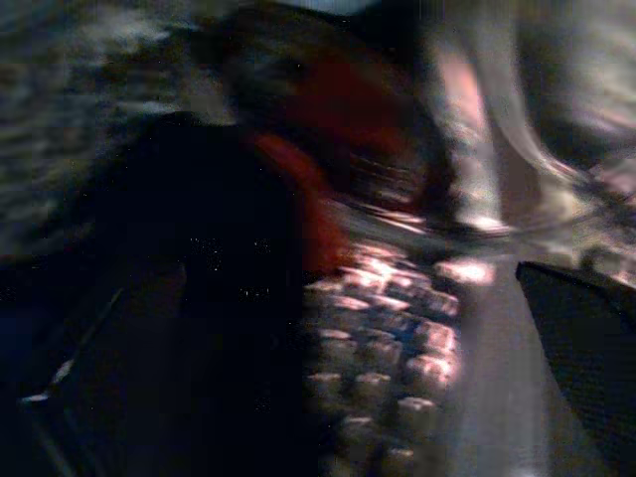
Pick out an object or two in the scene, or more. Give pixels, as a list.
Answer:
- dark garment (200, 289)
- ribbed drum wall (398, 358)

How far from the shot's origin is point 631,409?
57 millimetres
